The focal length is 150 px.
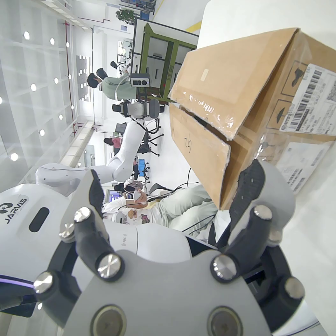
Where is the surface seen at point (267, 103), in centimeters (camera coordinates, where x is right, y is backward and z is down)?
(11.3, -16.2, -7.4)

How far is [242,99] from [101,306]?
0.688ft

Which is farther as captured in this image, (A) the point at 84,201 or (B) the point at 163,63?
(B) the point at 163,63

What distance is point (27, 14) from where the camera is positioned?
3.40 meters

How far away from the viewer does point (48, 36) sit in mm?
4287

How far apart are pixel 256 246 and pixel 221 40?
2.150 ft

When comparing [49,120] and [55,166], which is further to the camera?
[49,120]

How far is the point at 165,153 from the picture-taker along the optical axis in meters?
3.34

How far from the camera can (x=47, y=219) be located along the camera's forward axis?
381mm

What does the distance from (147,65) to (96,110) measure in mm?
4859

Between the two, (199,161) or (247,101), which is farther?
(199,161)

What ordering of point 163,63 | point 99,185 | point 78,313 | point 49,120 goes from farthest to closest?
point 49,120 > point 163,63 > point 99,185 > point 78,313

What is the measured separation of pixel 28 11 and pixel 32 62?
134.1 cm

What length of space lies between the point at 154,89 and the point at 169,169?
1.43 meters

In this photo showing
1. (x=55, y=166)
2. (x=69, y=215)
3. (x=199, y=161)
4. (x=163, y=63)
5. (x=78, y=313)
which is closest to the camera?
(x=78, y=313)

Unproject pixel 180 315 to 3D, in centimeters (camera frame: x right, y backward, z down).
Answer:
(0.4, -4.6, 4.6)

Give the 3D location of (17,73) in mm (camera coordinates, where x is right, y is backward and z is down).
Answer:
(-3917, -3598, -2435)

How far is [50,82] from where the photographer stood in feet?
15.71

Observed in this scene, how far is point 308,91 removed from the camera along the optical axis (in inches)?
6.15

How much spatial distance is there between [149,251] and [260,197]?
462 millimetres

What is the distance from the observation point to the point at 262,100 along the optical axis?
0.544 feet

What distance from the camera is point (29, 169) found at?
4381 millimetres

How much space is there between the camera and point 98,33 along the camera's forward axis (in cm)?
497.0
